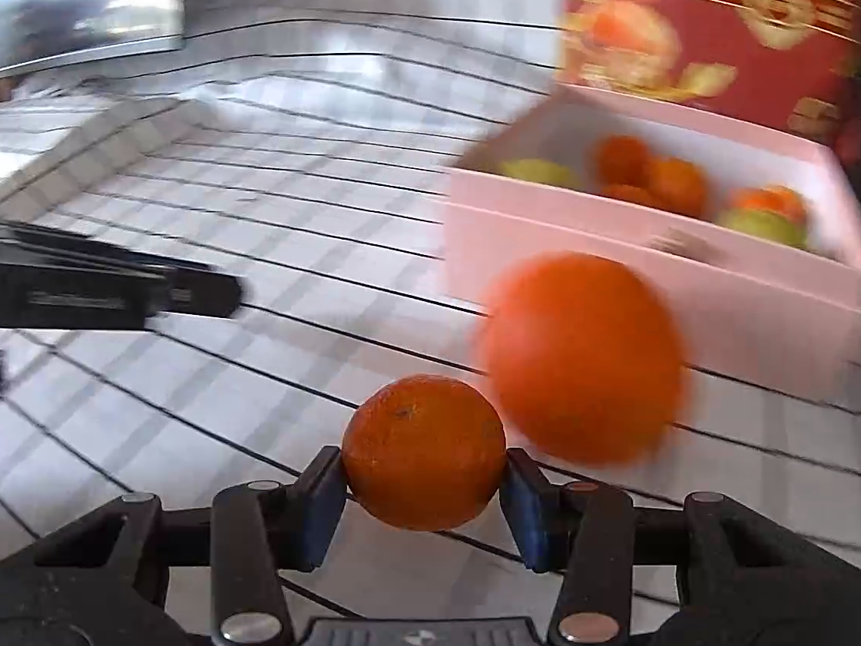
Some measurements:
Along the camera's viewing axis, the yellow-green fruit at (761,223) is 23.0 cm out.
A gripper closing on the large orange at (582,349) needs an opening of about 6.2 cm.
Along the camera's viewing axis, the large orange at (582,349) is 16.3 cm out.
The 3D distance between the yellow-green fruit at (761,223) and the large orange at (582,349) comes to 14.1 cm.
